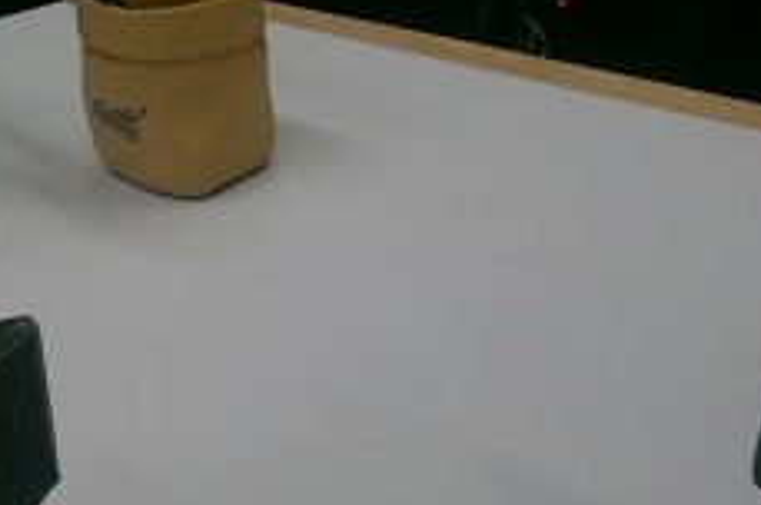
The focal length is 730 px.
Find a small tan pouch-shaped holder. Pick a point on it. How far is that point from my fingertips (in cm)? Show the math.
Where the fingertips would meet: at (401, 367), depth ≈ 11.2 cm
Small tan pouch-shaped holder: at (177, 94), depth ≈ 27.7 cm
Forward = object depth − fingertip depth = 27.7 − 11.2 = 16.5 cm
Right of the fingertips ≈ -7.3 cm
Down from the fingertips ≈ -9.5 cm
Total distance = √(forward² + right² + down²) = √(16.5² + (-7.3)² + (-9.5)²) = 20.4 cm
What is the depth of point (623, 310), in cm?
23.7
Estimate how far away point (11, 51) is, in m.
0.468
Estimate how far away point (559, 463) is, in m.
0.187
